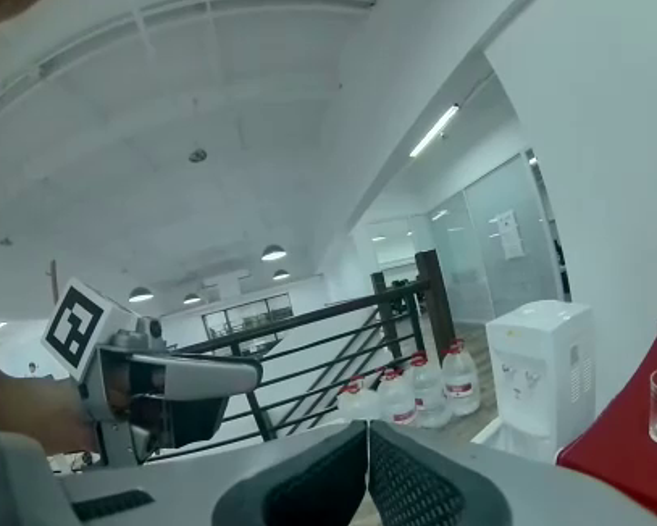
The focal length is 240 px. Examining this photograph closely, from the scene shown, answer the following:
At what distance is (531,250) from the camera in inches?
104.71

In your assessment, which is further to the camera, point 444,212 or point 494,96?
point 444,212

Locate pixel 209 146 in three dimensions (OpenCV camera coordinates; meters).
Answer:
(-1.676, -1.650, 3.244)

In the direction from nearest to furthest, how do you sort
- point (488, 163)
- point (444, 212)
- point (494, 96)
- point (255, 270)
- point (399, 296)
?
1. point (399, 296)
2. point (494, 96)
3. point (488, 163)
4. point (444, 212)
5. point (255, 270)

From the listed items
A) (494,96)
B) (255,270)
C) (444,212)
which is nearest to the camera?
(494,96)

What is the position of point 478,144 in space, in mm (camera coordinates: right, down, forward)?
(2150, -1860, 3129)

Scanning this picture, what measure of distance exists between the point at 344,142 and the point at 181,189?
2.75 meters

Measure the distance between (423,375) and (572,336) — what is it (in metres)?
1.13

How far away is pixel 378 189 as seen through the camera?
2.78 m

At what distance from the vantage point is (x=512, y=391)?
688 millimetres

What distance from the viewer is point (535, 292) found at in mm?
2652

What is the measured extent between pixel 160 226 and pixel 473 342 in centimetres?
590.7

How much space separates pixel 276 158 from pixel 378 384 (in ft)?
12.31

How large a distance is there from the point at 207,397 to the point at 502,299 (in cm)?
420.4

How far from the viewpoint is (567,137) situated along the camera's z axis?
678mm

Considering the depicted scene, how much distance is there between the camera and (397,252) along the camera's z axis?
15.579 feet

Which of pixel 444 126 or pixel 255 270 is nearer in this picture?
pixel 444 126

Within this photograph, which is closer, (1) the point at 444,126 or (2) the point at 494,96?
(2) the point at 494,96

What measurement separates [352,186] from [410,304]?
177.0cm

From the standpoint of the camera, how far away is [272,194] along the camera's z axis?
487.7cm

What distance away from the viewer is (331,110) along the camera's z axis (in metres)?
3.19

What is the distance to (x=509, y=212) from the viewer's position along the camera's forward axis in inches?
115.95

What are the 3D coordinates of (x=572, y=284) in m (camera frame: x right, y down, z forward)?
(1.050, 0.053, 0.751)
